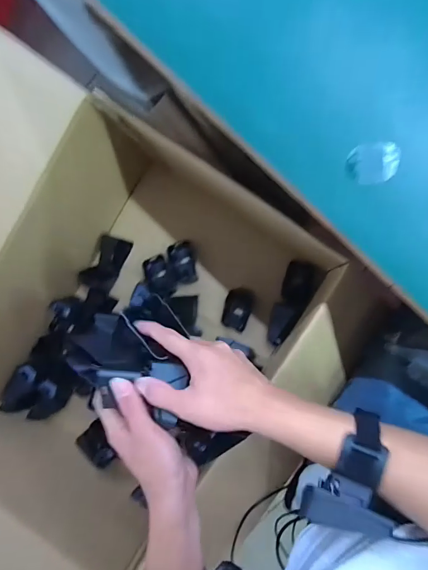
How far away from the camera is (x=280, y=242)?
631 mm

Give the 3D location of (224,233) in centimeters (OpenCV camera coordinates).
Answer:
(1.9, -8.3, 64.8)

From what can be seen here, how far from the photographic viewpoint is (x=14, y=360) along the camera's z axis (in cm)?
62.6

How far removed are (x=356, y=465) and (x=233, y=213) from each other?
0.449m

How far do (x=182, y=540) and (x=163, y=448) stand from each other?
0.293 ft

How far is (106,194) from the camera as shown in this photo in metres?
0.604

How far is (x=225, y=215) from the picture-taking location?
64.2 centimetres

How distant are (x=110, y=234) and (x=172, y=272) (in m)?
0.121

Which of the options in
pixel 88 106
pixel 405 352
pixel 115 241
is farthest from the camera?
pixel 115 241

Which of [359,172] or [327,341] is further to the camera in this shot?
[327,341]

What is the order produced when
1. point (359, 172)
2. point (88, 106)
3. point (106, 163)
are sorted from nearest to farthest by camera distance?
point (359, 172) < point (88, 106) < point (106, 163)

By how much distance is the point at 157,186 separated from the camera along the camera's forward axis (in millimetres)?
650

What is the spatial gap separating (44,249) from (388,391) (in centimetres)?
47.4

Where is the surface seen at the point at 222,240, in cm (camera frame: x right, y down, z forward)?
(1.7, -7.3, 65.0)

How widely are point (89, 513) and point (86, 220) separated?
0.542 metres

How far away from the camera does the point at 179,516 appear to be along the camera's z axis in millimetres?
340

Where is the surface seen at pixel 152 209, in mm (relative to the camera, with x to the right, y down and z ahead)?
(-100, -122, 657)

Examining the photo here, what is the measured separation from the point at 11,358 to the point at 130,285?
21.7cm

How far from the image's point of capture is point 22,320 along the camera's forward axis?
0.594 meters

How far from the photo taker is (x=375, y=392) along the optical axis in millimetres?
438

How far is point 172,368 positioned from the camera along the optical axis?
1.200 feet

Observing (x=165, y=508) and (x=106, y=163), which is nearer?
(x=165, y=508)

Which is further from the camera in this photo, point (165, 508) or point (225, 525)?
point (225, 525)
